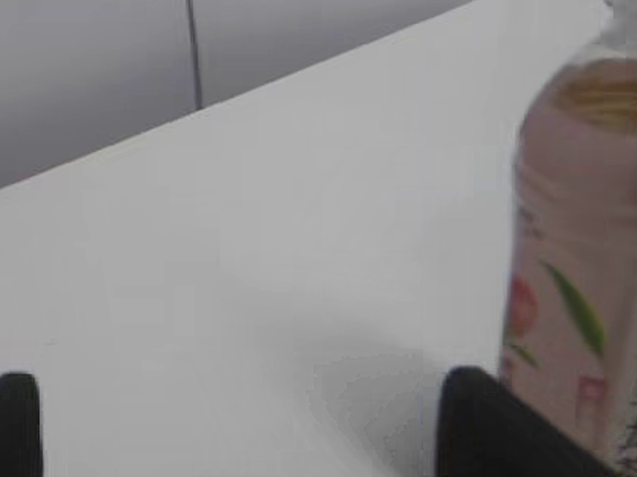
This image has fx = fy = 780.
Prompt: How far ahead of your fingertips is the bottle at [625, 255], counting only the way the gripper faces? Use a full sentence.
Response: The gripper's remaining advance to be level with the bottle at [625, 255] is 8.9cm.

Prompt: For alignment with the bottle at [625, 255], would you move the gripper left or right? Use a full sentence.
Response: With respect to the fingers, the bottle at [625, 255] is located on the right.

